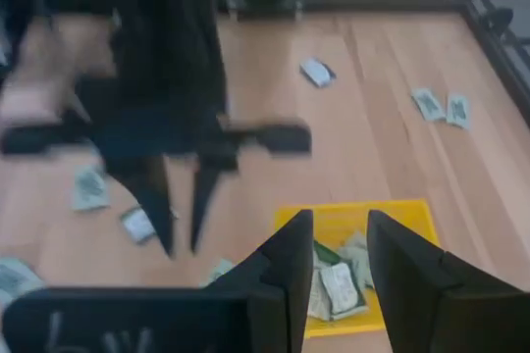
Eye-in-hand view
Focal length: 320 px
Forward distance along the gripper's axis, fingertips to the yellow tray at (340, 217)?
18.6cm
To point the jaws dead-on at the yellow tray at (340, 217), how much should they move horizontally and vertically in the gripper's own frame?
1.9cm to the right; 9.4cm down
